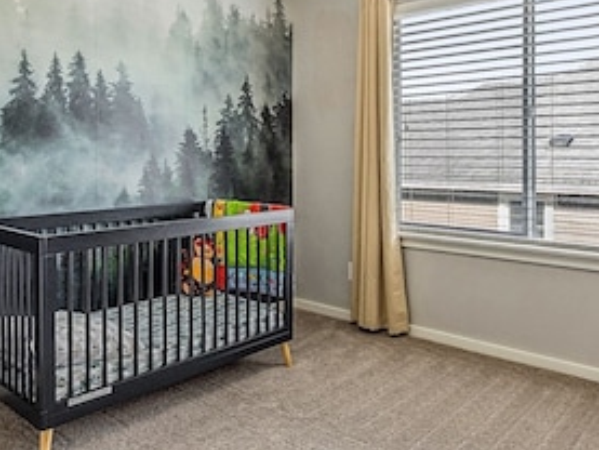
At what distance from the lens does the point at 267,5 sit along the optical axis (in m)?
3.84

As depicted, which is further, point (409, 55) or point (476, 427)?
point (409, 55)

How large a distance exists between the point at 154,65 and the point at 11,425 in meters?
1.85

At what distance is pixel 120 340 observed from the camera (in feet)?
7.78

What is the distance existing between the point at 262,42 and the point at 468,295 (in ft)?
6.52

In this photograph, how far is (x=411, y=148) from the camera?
360 cm

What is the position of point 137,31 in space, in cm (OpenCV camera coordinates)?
(-87, -104, 309)

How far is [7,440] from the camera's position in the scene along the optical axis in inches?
91.4

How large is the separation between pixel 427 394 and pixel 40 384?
1618 millimetres

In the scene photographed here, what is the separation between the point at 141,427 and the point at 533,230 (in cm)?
209

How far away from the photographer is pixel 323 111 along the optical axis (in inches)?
155

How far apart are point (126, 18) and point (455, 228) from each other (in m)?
2.13

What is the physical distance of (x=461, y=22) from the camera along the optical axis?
3288mm

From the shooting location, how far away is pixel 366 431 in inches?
97.0

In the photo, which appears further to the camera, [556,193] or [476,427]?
[556,193]

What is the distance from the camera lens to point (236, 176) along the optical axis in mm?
3793

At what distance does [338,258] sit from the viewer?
3976 mm

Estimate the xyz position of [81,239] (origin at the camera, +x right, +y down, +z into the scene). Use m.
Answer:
(-0.79, 0.04, 2.15)

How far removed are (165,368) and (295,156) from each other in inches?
77.9

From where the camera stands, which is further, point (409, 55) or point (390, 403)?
point (409, 55)

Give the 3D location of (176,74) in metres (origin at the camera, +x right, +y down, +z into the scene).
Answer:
(-0.71, -0.87, 3.34)
